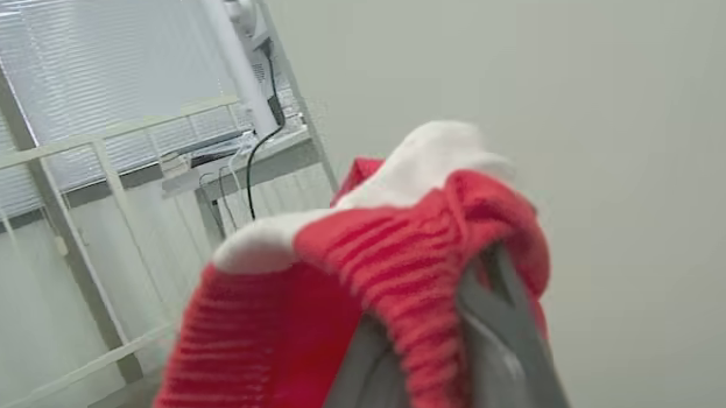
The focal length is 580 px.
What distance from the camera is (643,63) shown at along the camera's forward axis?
1.238 ft

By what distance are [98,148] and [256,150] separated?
44.85 inches

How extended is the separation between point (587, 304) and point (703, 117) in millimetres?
181

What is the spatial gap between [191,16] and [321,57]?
6.177ft

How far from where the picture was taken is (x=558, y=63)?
0.410 meters

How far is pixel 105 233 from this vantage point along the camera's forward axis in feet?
7.183

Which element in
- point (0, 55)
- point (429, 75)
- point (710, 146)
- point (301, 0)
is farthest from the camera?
point (0, 55)

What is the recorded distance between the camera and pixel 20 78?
2.053 metres

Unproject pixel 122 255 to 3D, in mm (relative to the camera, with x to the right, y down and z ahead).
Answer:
(-855, 182, 2215)

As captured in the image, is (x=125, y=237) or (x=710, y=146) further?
(x=125, y=237)

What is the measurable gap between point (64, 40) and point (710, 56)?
2.215 metres

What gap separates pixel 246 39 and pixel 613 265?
0.973m

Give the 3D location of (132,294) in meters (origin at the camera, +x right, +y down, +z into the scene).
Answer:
(-0.826, 0.323, 2.231)

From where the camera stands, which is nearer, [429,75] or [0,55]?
[429,75]

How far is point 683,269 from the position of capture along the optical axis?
1.349 feet

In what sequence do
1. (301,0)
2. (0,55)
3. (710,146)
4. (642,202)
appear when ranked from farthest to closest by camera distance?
(0,55), (301,0), (642,202), (710,146)

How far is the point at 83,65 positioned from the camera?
214.1cm

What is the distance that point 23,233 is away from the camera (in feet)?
6.818

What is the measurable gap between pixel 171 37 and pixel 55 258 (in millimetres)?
891

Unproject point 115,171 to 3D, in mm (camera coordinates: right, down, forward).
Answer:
(-877, -119, 2191)

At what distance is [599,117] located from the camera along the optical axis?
403 millimetres

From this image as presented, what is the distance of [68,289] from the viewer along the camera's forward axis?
84.12 inches

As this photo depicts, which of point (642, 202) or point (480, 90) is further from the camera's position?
point (480, 90)
